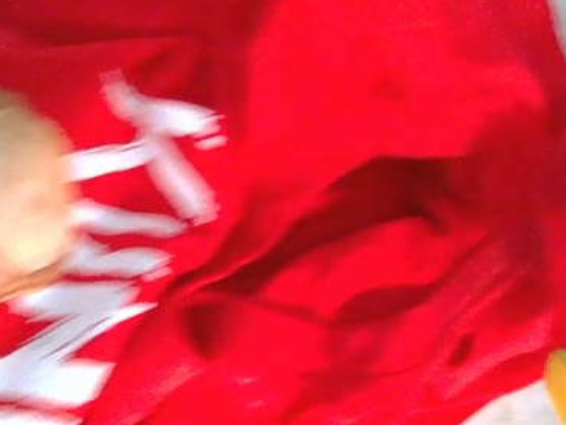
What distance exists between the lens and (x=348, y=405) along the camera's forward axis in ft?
0.660

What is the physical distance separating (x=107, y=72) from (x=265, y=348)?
0.109m

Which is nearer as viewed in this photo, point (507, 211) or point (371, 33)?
point (371, 33)

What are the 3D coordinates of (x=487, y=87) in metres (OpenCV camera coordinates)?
(0.068, -0.041, 0.208)

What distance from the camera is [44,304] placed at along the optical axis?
0.172 metres

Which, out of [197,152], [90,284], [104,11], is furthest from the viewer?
[104,11]

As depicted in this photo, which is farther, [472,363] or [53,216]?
[472,363]

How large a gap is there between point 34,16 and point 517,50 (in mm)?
168

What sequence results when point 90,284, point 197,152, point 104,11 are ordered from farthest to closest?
point 104,11, point 197,152, point 90,284

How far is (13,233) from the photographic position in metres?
0.176

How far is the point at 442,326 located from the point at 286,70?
0.334 feet

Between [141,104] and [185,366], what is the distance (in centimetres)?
8.9

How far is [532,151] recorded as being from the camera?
246 mm

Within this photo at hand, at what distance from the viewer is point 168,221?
0.195 metres

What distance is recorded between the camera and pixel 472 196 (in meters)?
0.231

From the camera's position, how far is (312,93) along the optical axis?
19.7 cm

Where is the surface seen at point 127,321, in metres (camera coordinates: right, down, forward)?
(-0.045, 0.032, 0.174)

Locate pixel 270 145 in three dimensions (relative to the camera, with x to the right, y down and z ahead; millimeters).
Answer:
(-4, -22, 202)

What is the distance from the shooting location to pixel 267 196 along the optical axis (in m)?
0.208

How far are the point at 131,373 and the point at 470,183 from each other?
14.2cm

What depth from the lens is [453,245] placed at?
21.9 centimetres

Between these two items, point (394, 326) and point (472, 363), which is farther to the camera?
point (472, 363)

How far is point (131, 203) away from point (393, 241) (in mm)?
91
